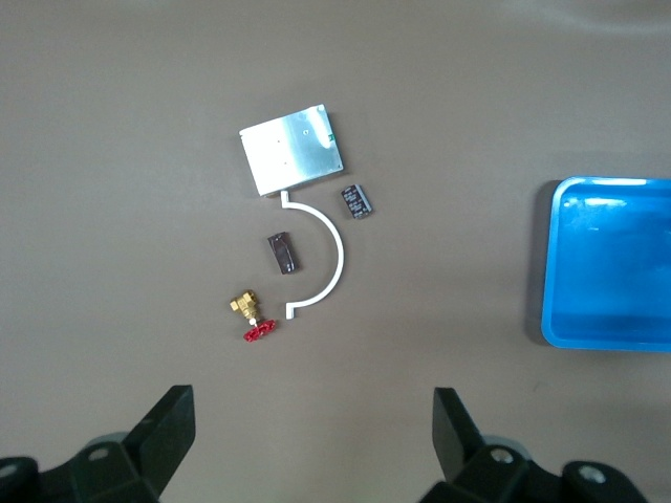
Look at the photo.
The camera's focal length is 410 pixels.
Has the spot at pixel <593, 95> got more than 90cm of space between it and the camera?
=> no
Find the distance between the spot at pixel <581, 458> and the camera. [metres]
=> Its depth is about 0.674m.
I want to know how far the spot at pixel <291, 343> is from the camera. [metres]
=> It's 0.659m away.
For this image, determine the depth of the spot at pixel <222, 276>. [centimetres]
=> About 65.0cm from the camera.
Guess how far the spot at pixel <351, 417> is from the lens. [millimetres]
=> 670mm.
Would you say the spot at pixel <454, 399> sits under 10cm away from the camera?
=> no
